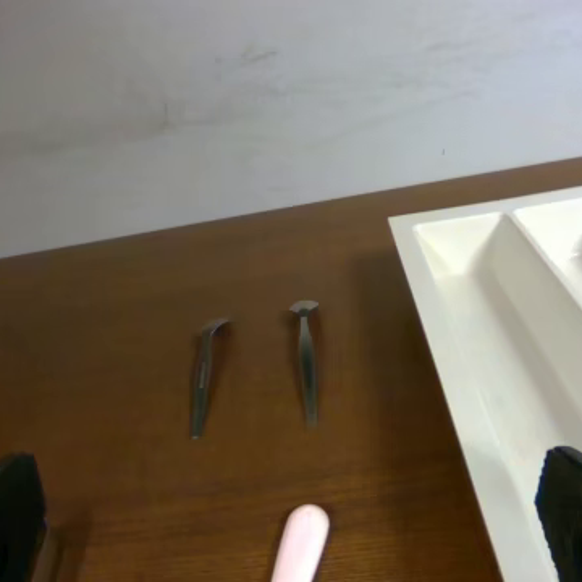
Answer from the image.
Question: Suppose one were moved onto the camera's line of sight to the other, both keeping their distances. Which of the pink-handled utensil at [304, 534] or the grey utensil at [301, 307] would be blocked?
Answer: the grey utensil

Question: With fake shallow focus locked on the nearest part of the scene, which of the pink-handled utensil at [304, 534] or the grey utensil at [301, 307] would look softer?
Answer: the grey utensil

